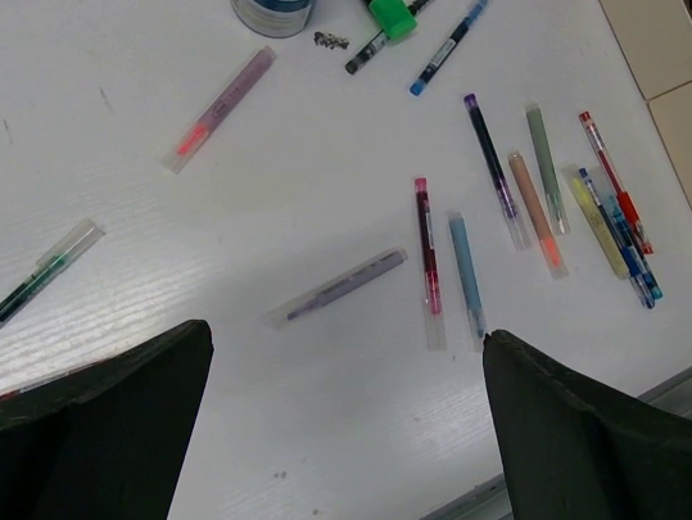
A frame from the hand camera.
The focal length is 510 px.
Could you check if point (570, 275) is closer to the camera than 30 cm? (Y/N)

N

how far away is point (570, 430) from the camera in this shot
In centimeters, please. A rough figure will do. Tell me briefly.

Point (570, 430) appears at a camera distance of 8 cm.

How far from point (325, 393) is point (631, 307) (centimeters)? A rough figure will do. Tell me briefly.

Going straight from point (631, 307) to point (325, 393) covers 30 cm.

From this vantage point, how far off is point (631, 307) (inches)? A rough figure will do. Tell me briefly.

Point (631, 307) sits 18 in from the camera.

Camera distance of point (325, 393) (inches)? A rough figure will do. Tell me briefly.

Measured from the camera, point (325, 393) is 15 in away.

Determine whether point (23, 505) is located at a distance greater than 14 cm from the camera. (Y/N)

N

